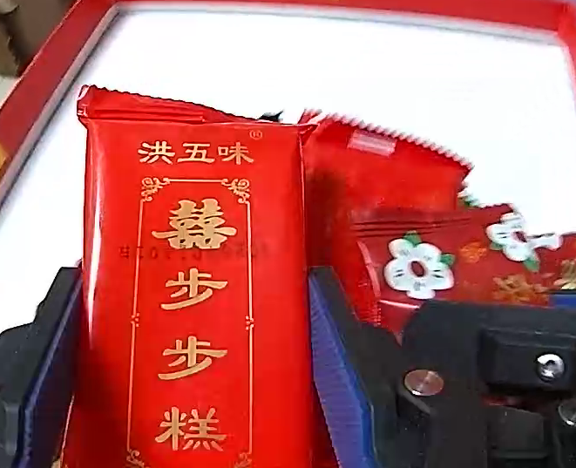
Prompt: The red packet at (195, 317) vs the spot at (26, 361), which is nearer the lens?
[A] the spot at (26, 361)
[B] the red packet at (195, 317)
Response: [A]

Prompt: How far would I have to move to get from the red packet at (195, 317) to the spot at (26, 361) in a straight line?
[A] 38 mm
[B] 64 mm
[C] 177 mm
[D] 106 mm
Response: [A]

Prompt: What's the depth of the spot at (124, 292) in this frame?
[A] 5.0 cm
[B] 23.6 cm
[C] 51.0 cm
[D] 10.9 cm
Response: [D]

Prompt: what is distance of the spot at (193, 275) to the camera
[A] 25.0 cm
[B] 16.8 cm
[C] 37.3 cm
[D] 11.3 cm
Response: [D]

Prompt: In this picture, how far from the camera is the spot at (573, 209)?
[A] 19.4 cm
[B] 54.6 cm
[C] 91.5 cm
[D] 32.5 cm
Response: [A]

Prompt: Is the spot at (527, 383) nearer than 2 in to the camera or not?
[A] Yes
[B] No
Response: [B]

